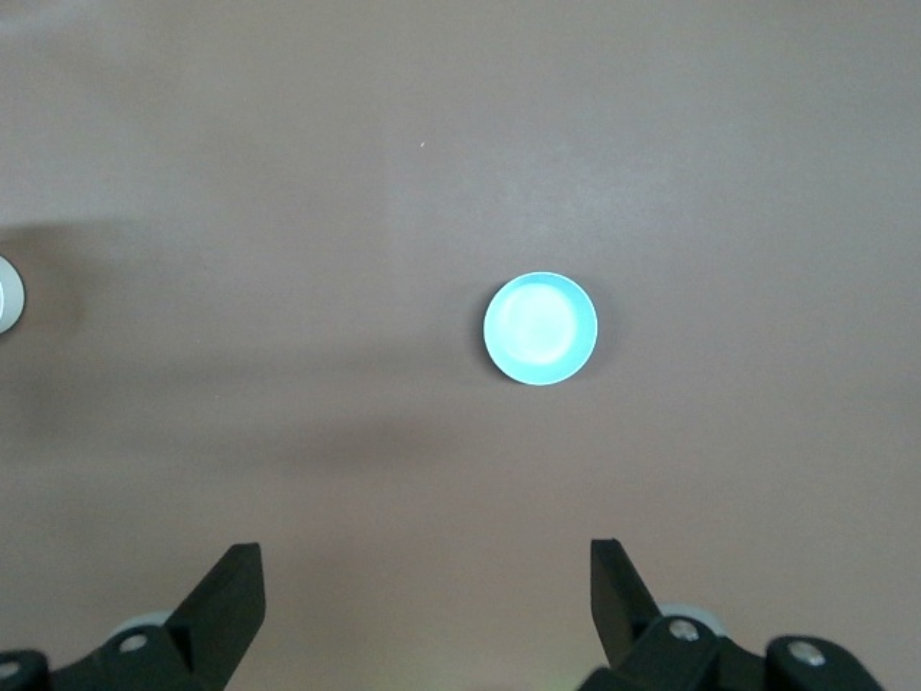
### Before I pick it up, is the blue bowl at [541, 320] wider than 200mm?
no

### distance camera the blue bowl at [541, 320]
roughly 624mm

